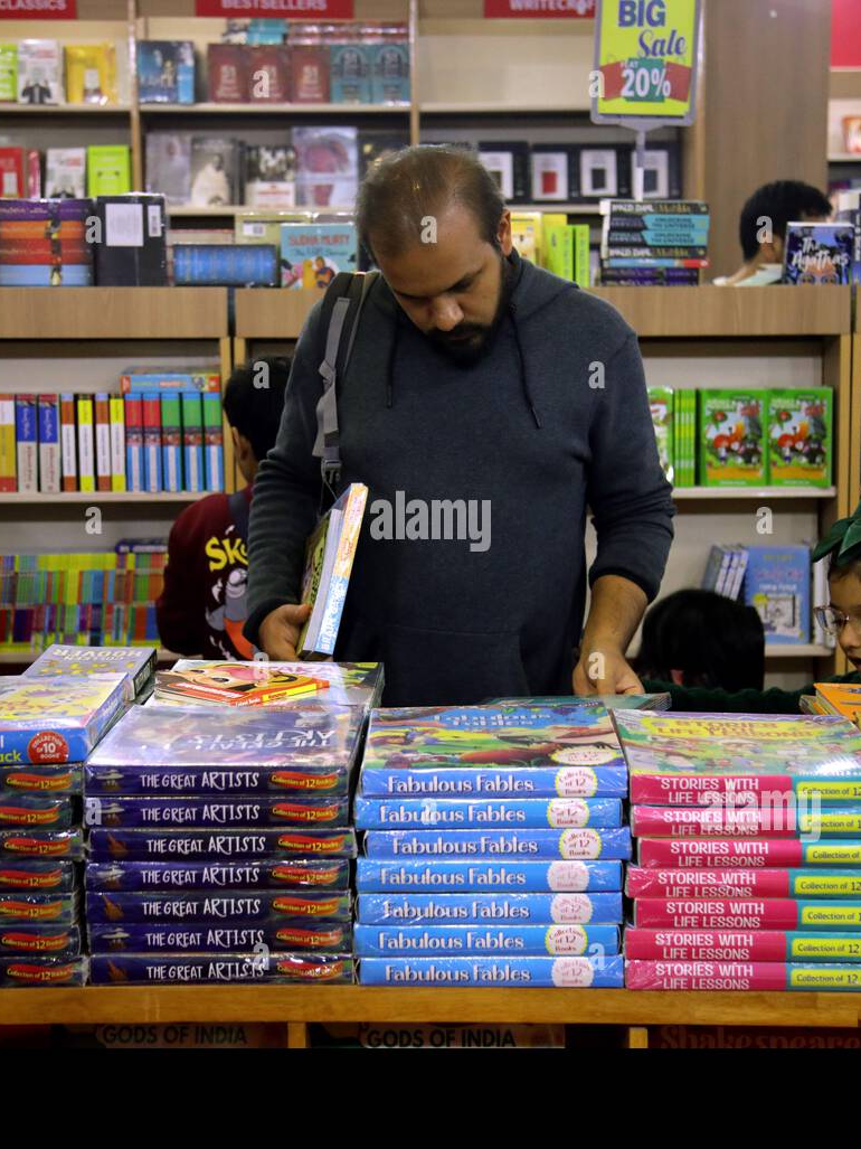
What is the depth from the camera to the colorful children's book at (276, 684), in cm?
158.8
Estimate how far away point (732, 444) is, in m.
4.05
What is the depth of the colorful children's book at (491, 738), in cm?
137.3
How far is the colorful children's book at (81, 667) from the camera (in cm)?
164.0
